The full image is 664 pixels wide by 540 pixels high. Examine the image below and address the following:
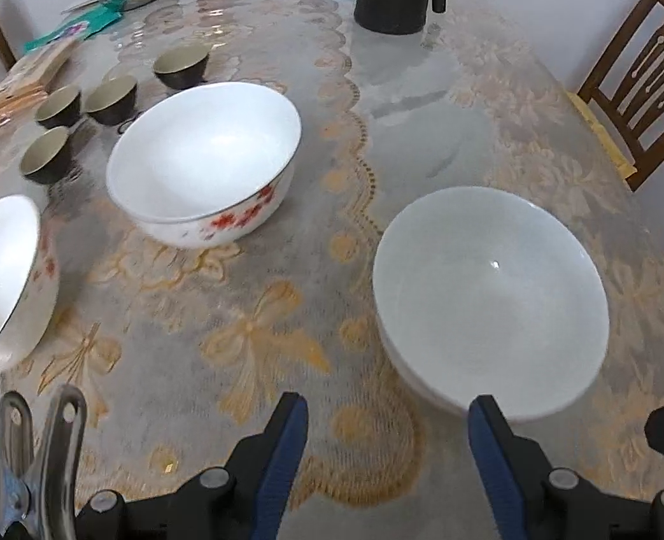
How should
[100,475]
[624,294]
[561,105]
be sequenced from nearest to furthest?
[100,475] < [624,294] < [561,105]

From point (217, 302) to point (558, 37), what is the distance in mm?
1228

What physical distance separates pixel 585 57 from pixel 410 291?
1.26 metres

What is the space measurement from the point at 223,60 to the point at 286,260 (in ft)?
0.93

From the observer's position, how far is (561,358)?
172 mm

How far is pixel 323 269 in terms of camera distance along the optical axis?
0.822 ft

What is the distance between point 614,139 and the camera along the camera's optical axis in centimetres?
80.3

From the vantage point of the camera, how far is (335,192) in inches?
11.14

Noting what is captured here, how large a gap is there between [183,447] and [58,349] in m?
0.12

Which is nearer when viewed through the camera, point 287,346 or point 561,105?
point 287,346

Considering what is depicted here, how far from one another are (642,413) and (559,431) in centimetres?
7.7

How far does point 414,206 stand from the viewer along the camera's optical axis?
0.20 meters

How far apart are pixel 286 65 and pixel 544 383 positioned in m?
0.38

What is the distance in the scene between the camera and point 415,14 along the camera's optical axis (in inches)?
15.76

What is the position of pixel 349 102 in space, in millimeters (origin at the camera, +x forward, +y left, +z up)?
(340, -13, 156)

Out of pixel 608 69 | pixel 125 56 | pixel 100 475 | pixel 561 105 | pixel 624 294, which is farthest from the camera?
pixel 608 69

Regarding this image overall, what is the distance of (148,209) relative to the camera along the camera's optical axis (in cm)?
23.4

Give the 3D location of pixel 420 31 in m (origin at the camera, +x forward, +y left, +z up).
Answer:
(0.431, -0.103, 0.314)

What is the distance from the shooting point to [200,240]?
0.710 ft

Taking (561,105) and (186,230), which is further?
(561,105)

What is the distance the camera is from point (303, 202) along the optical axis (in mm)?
278

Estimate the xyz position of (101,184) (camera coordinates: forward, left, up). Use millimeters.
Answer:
(294, 204, 77)
